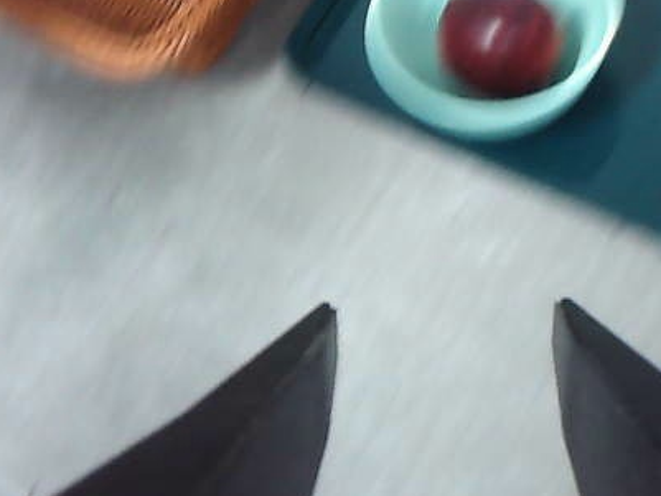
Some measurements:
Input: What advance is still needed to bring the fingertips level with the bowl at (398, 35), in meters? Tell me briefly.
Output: Something like 0.273m.
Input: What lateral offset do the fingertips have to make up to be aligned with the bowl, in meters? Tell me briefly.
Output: Roughly 0.023m left for the bowl.
